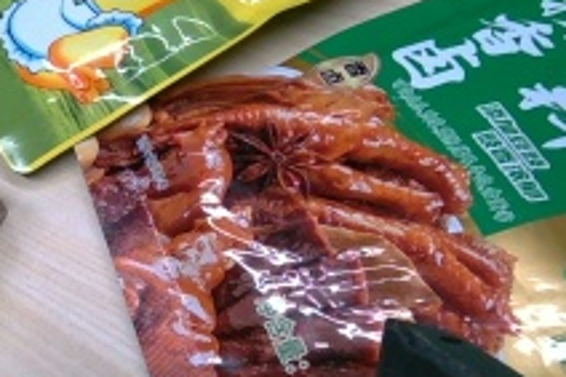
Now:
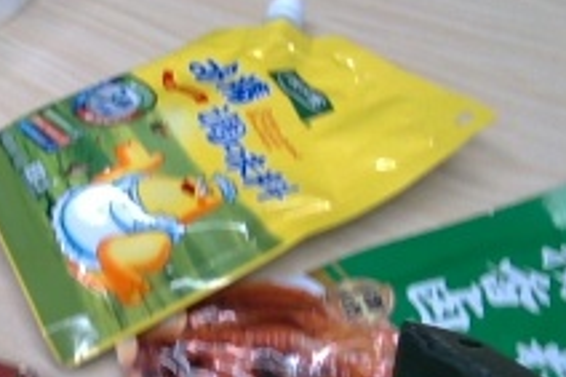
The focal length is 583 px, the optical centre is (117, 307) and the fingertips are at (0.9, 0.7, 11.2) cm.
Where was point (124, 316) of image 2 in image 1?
[81, 115]
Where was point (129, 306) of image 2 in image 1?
[86, 103]
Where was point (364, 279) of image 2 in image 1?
[343, 56]
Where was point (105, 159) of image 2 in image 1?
out of view
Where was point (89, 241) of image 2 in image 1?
[39, 44]
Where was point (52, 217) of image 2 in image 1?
out of view
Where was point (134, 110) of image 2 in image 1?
out of view
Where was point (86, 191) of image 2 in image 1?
out of view
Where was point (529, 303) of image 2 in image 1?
[530, 48]
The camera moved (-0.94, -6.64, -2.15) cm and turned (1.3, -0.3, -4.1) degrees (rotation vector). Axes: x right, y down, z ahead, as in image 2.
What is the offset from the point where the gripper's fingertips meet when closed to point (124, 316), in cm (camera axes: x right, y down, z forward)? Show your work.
In image 1: (81, 115)
Lens distortion: small
With the camera's turn undone = (81, 115) rotated by (-1.3, 0.3, 4.1) degrees = (98, 128)
Disparity in y = 128 - 316 = -188 px
Pixels from centre = 128 - 307 = -179 px
Depth = (focal length * move down - pixels from centre * move ahead) / disparity = (583 * (-6.64) - (-179) * (-2.15)) / (-188) = (-3871.12 - 384.85) / (-188) = -4255.97 / (-188) = 22.6 cm
Right of the camera = (x - centre x) * depth / focal length = (124 - 117) * 22.6 / 583 = 0.3 cm
Down from the camera = (y - centre y) * depth / focal length = (316 - 307) * 22.6 / 583 = 0.3 cm
From the fingertips = (right, down, depth) - fingertips = (0.3, 0.3, 22.6) - (0.9, 0.7, 11.2) = (-0.6, -0.4, 11.4) cm
If I closed now, would that point be between the fingertips? no
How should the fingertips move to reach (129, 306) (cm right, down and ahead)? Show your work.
In image 1: (86, 103)
Lens distortion: small
With the camera's turn undone = (86, 103) rotated by (-1.3, 0.3, 4.1) degrees = (103, 116)
Disparity in y = 116 - 306 = -190 px
Pixels from centre = 116 - 307 = -191 px
Depth = (focal length * move down - pixels from centre * move ahead) / disparity = (583 * (-6.64) - (-191) * (-2.15)) / (-190) = (-3871.12 - 410.65) / (-190) = -4281.77 / (-190) = 22.5 cm
Right of the camera = (x - centre x) * depth / focal length = (129 - 117) * 22.5 / 583 = 0.5 cm
Down from the camera = (y - centre y) * depth / focal length = (306 - 307) * 22.5 / 583 = 0.0 cm
From the fingertips = (right, down, depth) - fingertips = (0.5, 0.0, 22.5) - (0.9, 0.7, 11.2) = (-0.4, -0.7, 11.3) cm
If I closed now, would that point be between the fingertips? no
